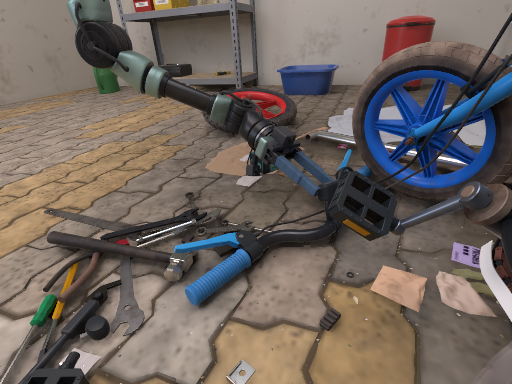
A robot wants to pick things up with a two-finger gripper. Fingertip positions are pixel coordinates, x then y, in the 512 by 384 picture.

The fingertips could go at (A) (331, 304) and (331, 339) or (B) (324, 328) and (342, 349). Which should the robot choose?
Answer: A

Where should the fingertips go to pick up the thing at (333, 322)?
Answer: [[318, 312], [342, 330]]

